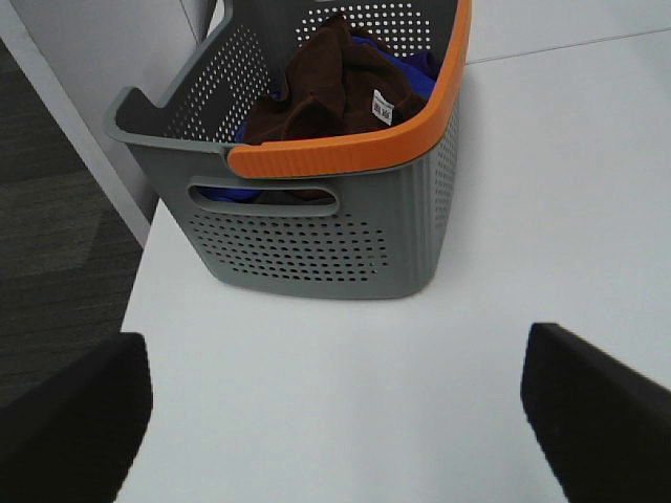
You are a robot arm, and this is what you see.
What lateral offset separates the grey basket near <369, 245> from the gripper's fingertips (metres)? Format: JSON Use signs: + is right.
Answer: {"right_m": 0.033}
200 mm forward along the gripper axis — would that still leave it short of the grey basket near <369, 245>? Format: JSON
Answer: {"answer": true}
